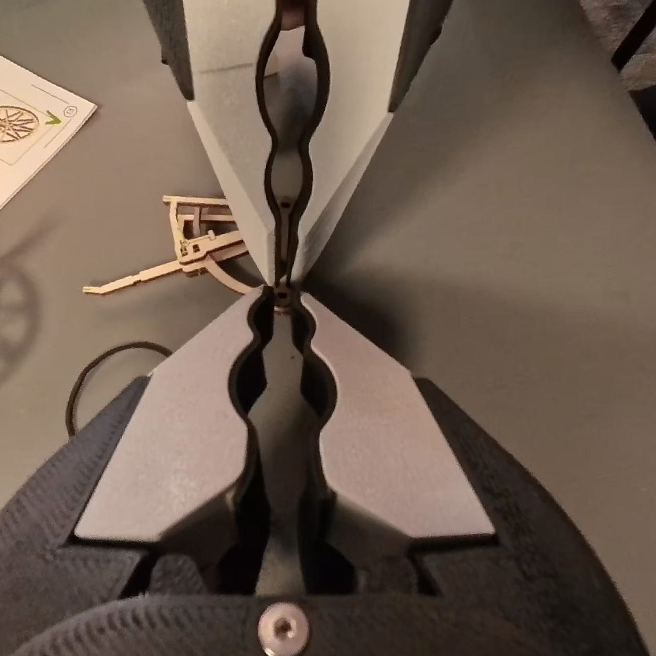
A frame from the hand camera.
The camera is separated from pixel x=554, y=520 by 7.0 centimeters.
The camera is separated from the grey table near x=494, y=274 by 17.3 centimeters.
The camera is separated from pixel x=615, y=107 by 20.9 centimeters.
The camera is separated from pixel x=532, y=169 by 19.3 centimeters.
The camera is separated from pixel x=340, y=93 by 12.5 centimeters.
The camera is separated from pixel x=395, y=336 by 16.1 centimeters.
